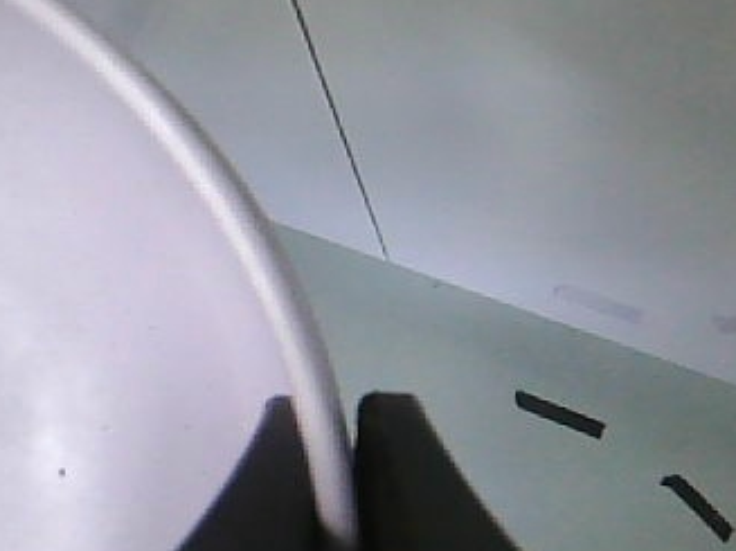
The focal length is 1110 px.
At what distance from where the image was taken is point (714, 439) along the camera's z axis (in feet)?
3.69

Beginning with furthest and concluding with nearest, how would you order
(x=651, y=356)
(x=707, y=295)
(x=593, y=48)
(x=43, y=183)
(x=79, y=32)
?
(x=651, y=356) > (x=707, y=295) > (x=593, y=48) > (x=43, y=183) > (x=79, y=32)

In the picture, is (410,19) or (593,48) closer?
(593,48)

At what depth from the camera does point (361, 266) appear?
1.20 meters

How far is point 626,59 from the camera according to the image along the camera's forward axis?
1.776 feet

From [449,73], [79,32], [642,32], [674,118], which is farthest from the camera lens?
[449,73]

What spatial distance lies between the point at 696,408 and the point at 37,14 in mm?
1092

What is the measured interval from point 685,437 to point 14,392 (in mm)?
1049

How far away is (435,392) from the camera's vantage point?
118.5cm

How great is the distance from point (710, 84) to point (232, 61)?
0.35 meters

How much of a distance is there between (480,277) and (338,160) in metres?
0.23

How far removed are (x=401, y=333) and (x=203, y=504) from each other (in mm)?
1068

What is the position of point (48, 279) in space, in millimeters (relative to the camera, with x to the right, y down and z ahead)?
(-43, 1, 149)

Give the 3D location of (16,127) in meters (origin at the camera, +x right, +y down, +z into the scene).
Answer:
(-0.044, -0.019, 0.137)

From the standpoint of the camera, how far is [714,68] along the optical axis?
0.51 metres

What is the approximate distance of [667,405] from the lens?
1.14 meters

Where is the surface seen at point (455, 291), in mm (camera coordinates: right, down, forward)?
(93, 16, 1178)

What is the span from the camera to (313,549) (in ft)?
0.30

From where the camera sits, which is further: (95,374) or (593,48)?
(593,48)

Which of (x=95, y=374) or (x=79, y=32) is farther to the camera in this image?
(x=95, y=374)

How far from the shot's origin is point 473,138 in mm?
739

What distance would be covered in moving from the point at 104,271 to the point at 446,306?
104.5 cm

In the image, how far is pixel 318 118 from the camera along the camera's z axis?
2.661ft
